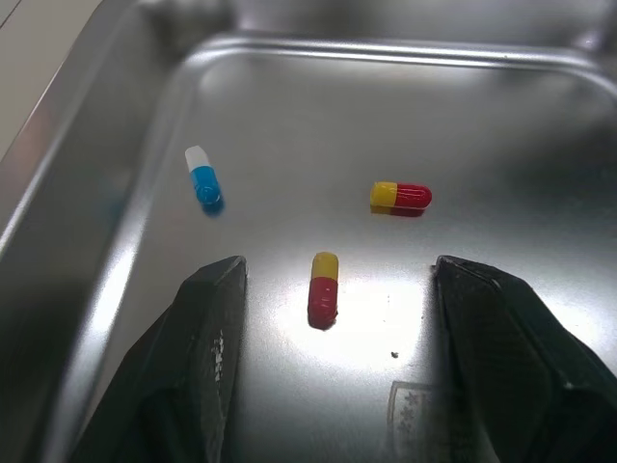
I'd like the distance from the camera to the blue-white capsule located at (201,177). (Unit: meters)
0.111 meters
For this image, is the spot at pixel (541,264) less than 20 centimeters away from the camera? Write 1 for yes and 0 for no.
1
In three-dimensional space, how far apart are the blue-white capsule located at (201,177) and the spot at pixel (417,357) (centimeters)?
7.6 centimeters
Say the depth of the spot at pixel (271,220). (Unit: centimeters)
11.2 centimeters
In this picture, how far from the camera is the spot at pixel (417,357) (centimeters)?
9.3 centimeters
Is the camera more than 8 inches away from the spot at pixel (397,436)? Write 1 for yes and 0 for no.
0
